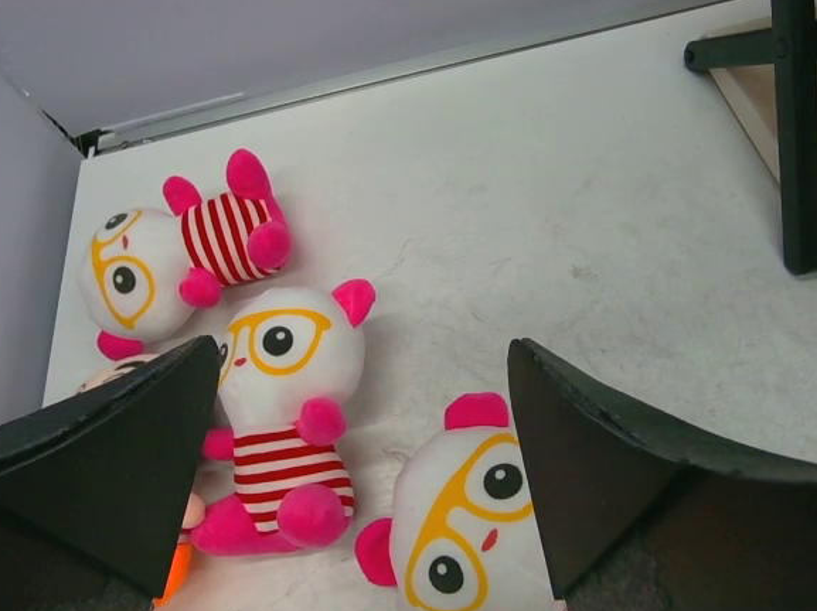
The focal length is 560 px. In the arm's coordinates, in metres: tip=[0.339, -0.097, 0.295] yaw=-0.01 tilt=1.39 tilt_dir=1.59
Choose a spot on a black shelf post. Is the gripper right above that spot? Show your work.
Black shelf post: at (797, 41)
Where the gripper would land: (441, 477)
Error right in the image ≈ 0.244 m
Error up in the image ≈ 0.254 m
Image right, in the arm's axes = (cos(yaw), sin(yaw)) = (cos(-0.01), sin(-0.01)) = (1.000, -0.010)
Image up, in the arm's axes = (-sin(yaw), cos(yaw)) = (0.010, 1.000)
Move = error right · image right + error up · image up = 0.244 · (1.000, -0.010) + 0.254 · (0.010, 1.000) = (0.247, 0.252) m
Target = tip + move = (0.339, -0.097) + (0.247, 0.252) = (0.586, 0.155) m
Length of the move = √(0.247² + 0.252²) = 0.353 m
Lined up (within 0.02 m)? 0.353 ≥ 0.02, so no
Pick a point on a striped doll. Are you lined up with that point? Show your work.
Striped doll: at (155, 265)
Where the gripper would land: (441, 477)
Error right in the image ≈ -0.222 m
Error up in the image ≈ 0.166 m
Image right, in the arm's axes = (cos(yaw), sin(yaw)) = (cos(-0.01), sin(-0.01)) = (1.000, -0.010)
Image up, in the arm's axes = (-sin(yaw), cos(yaw)) = (0.010, 1.000)
Move = error right · image right + error up · image up = -0.222 · (1.000, -0.010) + 0.166 · (0.010, 1.000) = (-0.220, 0.168) m
Target = tip + move = (0.339, -0.097) + (-0.220, 0.168) = (0.119, 0.071) m
Length of the move = √((-0.220)² + 0.168²) = 0.277 m
Lined up (within 0.02 m)? 0.277 ≥ 0.02, so no
